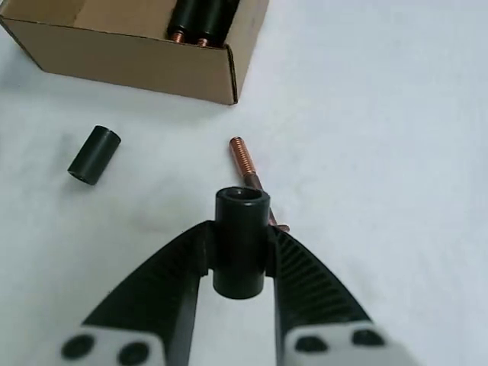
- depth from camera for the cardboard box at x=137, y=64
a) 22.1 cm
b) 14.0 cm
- a)
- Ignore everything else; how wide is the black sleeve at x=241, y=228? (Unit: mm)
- 20 mm
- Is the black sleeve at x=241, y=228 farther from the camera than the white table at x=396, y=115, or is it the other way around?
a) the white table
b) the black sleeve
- a)
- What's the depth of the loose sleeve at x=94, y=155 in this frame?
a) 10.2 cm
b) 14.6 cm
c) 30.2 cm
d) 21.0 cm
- d)
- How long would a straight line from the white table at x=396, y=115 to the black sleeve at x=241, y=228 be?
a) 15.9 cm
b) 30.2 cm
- a)
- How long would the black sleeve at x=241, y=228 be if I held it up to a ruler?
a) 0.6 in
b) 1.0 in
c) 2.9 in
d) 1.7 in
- d)
